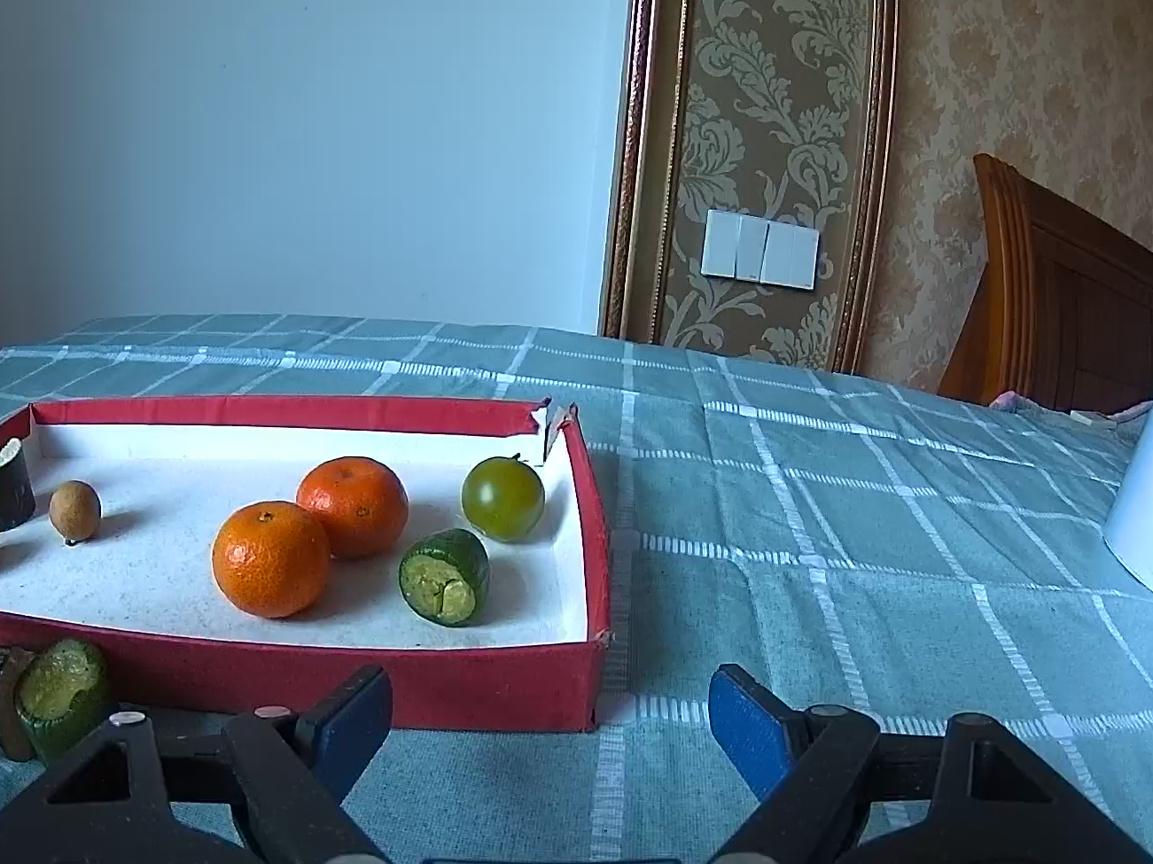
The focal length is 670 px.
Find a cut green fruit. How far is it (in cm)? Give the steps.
Pixel: (447, 569)
Edges: (444, 531), (444, 625)
Apparent size = 625 − 531 = 94 px
Real size ≈ 3.2 cm
Depth = focal length × real size / apparent size = 670 × 3.2 / 94 = 22.8 cm
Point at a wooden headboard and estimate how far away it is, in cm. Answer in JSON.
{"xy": [1078, 313], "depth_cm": 87.7}
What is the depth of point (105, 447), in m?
0.315
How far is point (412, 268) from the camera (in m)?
0.836
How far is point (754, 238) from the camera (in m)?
0.803
